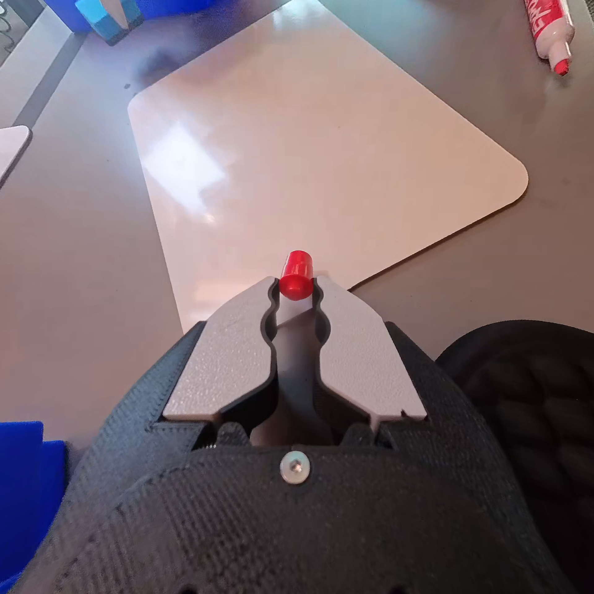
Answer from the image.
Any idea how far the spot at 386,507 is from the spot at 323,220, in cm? The distance is about 15.2 centimetres.
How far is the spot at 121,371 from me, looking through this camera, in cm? It's 16.7 centimetres away.
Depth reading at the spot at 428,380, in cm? Roughly 7.2 centimetres.
